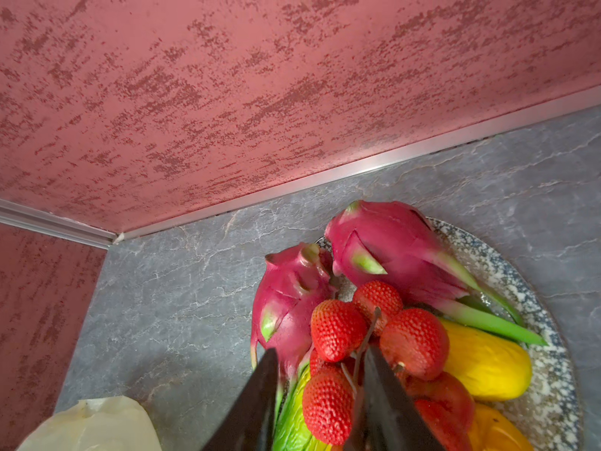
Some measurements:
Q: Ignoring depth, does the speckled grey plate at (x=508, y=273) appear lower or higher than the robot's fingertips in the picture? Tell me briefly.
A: The speckled grey plate at (x=508, y=273) is higher in the picture.
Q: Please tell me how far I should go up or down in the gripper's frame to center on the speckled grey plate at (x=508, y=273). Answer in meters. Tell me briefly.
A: It's 0.046 metres down.
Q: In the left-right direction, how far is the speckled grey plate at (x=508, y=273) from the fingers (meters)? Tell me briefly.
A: Maybe 0.162 metres right.
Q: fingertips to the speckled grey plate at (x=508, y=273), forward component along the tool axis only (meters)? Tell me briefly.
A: Roughly 0.114 metres ahead of the tips.
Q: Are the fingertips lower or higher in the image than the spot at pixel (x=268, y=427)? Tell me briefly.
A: The fingertips are higher in the image.
